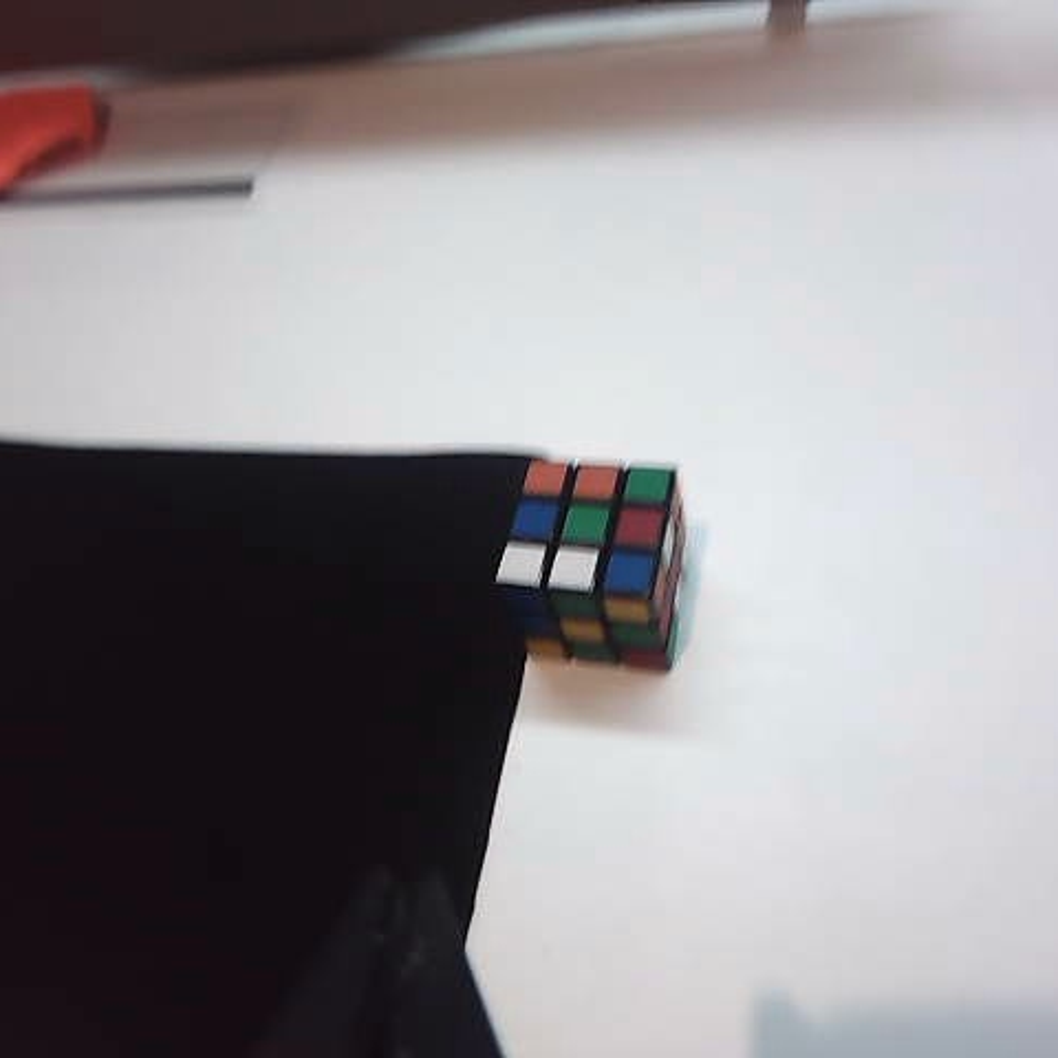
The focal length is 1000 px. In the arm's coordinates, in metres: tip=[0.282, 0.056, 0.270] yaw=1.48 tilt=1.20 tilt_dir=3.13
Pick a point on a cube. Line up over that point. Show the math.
Cube: pixel (594, 563)
Where the gripper would land: below the picture
Gap right in the picture ≈ -0.003 m
Gap up in the picture ≈ 0.168 m
Picture right, in the arm's axes = (cos(yaw), sin(yaw)) = (cos(1.48), sin(1.48)) = (0.091, 0.996)
Picture up, in the arm's axes = (-sin(yaw), cos(yaw)) = (-0.996, 0.091)
Move = gap right × picture right + gap up × picture up = -0.003 × (0.091, 0.996) + 0.168 × (-0.996, 0.091) = (-0.168, 0.012) m
New position = tip + move = (0.282, 0.056) + (-0.168, 0.012) = (0.114, 0.068) m
Distance to move = √((-0.168)² + 0.012²) = 0.168 m
Lined up before the move (within 0.02 m)? 0.168 ≥ 0.02, so no
